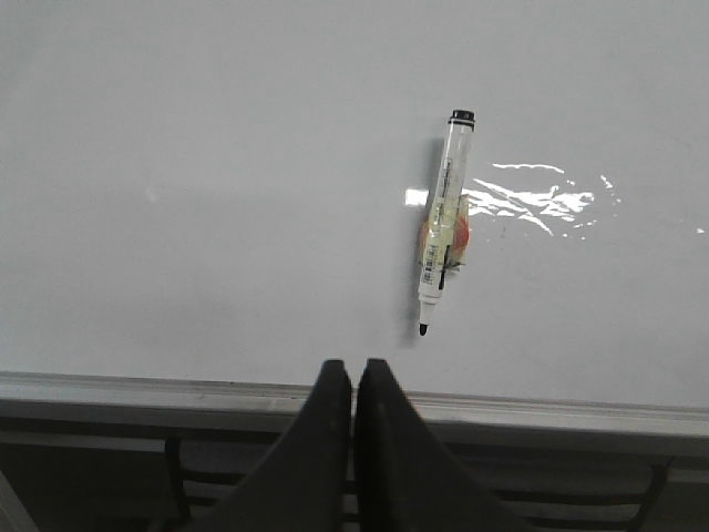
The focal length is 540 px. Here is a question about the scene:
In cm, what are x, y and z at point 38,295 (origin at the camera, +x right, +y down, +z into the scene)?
(-20.2, 3.3, 35.1)

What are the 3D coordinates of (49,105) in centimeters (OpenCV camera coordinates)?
(-19.3, -8.7, 34.8)

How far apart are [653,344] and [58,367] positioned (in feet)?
1.242

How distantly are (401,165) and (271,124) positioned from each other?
8.6 cm

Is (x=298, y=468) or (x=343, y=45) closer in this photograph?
(x=298, y=468)

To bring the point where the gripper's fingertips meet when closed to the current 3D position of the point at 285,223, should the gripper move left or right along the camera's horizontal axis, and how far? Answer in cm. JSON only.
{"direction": "left", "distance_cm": 4.4}

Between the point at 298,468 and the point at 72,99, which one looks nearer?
the point at 298,468

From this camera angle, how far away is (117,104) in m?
0.347

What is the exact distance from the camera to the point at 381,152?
34.5 cm

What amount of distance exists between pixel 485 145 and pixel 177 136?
194mm

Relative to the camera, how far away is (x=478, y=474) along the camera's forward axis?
446 mm

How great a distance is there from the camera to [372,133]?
0.345 metres

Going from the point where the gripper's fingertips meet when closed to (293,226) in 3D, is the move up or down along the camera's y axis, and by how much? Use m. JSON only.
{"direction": "up", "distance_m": 0.044}

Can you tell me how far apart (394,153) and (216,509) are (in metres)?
0.297

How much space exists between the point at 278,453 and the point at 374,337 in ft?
0.910

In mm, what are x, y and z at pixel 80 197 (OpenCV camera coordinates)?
(-174, -29, 349)

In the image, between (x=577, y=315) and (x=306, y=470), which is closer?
(x=306, y=470)

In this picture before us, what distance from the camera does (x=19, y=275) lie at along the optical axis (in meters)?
0.350

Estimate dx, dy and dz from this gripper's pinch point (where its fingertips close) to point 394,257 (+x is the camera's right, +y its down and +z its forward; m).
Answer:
(0.026, -0.024, 0.232)

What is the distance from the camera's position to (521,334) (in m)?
0.350

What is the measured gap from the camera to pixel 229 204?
34.8cm

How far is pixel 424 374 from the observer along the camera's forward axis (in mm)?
353

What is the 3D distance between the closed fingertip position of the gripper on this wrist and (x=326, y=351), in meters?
0.239

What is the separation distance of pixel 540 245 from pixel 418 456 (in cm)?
29.0

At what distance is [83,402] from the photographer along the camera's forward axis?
352 millimetres
